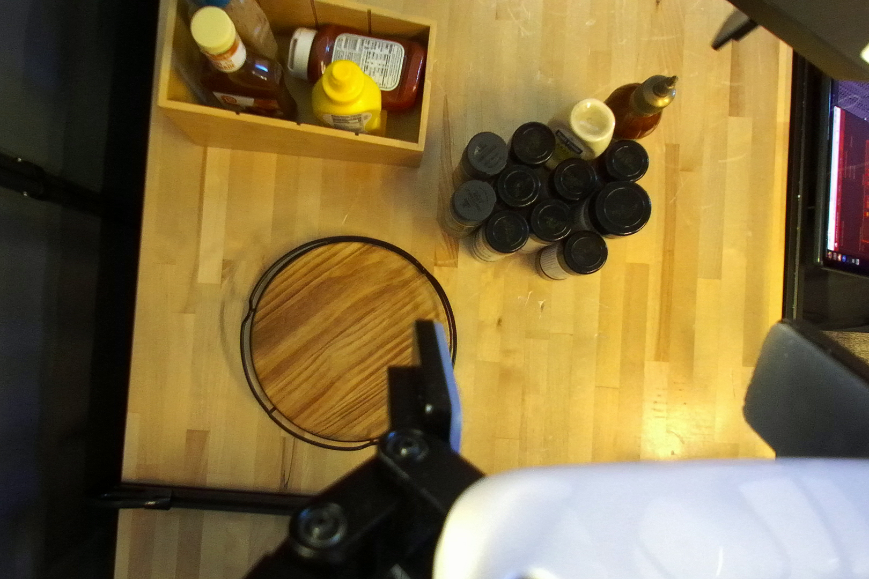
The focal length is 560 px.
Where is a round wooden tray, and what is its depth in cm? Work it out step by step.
Position in the image: (344, 294)
Endpoints: (267, 412), (413, 258)
Span in pixels = sqrt((413 - 267)**2 + (412 - 258)**2) = 212 px
Real span ~ 24.5 cm
Depth = focal length * real span / span in pixels = 560 * 24.5 / 212 = 64.7 cm
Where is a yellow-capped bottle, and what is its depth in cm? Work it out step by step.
Position in the image: (347, 93)
Endpoints: (312, 91), (381, 99)
Span in pixels = sqrt((381 - 312)**2 + (99 - 91)**2) = 69 px
Real span ~ 7.1 cm
Depth = focal length * real span / span in pixels = 560 * 7.1 / 69 = 57.6 cm
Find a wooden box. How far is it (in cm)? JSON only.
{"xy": [218, 127], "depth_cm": 60.6}
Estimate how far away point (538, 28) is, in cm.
67.7
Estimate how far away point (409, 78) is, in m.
0.62
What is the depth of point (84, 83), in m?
0.82
